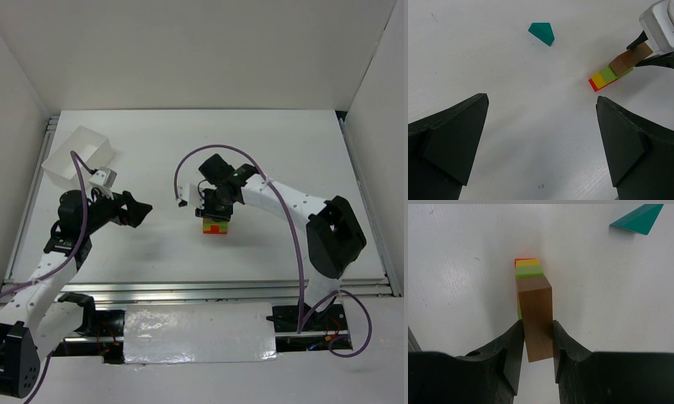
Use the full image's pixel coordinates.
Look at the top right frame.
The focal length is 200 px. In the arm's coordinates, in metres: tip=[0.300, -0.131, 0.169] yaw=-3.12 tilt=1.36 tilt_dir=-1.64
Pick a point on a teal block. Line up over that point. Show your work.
Teal block: at (541, 32)
Spot straight below the gripper: (505, 136)
Offset right in the picture ≈ 0.042 m
Offset up in the picture ≈ 0.173 m
Picture right, in the arm's axes = (cos(yaw), sin(yaw)) = (cos(-3.12), sin(-3.12)) = (-1.000, -0.022)
Picture up, in the arm's axes = (-sin(yaw), cos(yaw)) = (0.022, -1.000)
Move = offset right * picture right + offset up * picture up = 0.042 * (-1.000, -0.022) + 0.173 * (0.022, -1.000) = (-0.038, -0.174) m
Goal = tip + move = (0.300, -0.131) + (-0.038, -0.174) = (0.262, -0.305) m
Distance to move = sqrt((-0.038)^2 + (-0.174)^2) = 0.178 m
Lined up before moving (within 0.02 m)? 0.178 >= 0.02, so no
